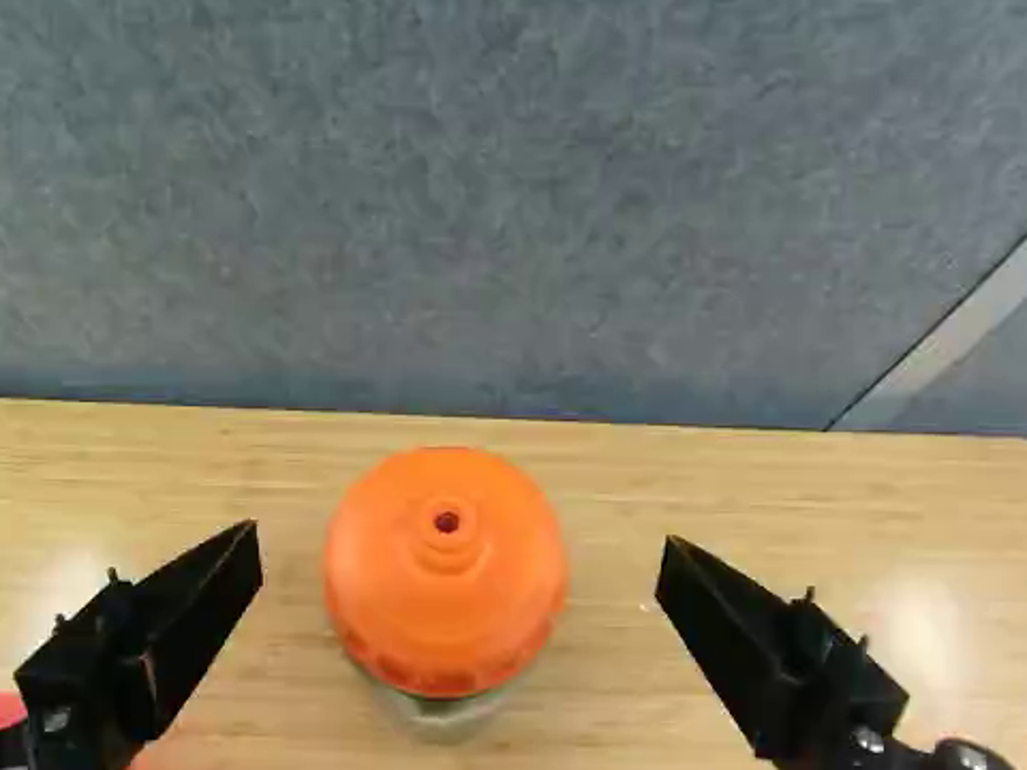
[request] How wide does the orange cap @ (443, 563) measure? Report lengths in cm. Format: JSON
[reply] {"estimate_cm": 6.7}
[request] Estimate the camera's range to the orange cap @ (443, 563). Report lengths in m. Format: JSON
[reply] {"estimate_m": 0.126}
